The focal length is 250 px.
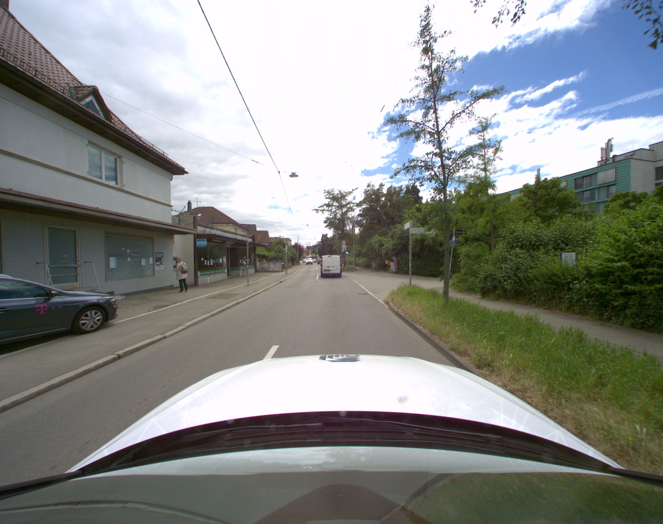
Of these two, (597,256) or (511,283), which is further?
(511,283)

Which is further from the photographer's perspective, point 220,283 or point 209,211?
point 209,211

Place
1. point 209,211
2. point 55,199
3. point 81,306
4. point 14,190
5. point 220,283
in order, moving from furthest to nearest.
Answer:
point 209,211 > point 220,283 > point 55,199 > point 14,190 > point 81,306

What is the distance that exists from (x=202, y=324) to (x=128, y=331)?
5.23 ft

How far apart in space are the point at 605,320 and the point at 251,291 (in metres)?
13.1

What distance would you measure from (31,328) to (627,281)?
38.5ft

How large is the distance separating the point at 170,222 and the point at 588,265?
16942 millimetres

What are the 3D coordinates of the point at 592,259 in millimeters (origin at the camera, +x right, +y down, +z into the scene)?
(5915, -24, 5723)

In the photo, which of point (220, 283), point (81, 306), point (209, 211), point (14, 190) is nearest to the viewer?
point (81, 306)

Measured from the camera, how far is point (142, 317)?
7.44 metres

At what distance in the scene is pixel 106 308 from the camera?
598cm

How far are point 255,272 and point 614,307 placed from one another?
92.0 ft

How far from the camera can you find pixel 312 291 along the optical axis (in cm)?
1285

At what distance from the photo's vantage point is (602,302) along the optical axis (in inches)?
225

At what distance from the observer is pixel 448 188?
5.63 metres

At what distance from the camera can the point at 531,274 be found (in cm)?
780

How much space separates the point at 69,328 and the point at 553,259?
12.5 metres

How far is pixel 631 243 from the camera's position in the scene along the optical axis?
16.1 feet

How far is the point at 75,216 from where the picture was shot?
7479 mm

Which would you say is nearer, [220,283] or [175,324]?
[175,324]

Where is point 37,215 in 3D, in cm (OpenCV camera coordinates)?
(-849, -128, 706)

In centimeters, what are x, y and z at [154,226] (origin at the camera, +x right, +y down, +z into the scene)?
(-769, -141, 1050)

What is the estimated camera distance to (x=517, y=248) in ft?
29.9
